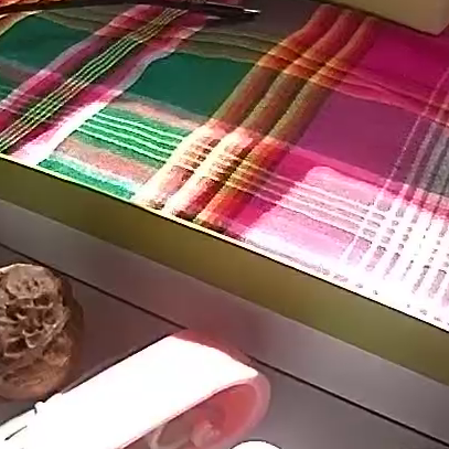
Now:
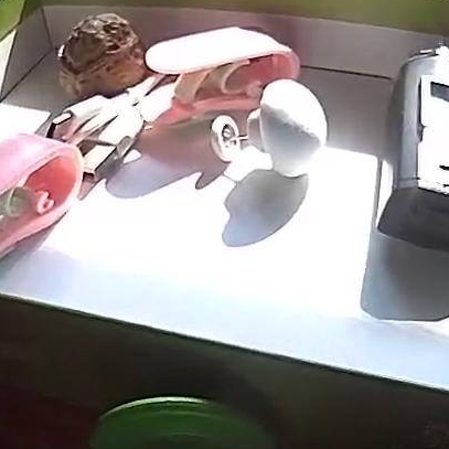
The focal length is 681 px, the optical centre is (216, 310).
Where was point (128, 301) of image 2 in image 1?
out of view
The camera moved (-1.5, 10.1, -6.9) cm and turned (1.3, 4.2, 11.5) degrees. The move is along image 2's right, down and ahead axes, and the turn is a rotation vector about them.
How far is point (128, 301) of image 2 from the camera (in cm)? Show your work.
In image 1: out of view, so can't triangulate
Estimated depth ≈ 16.4 cm
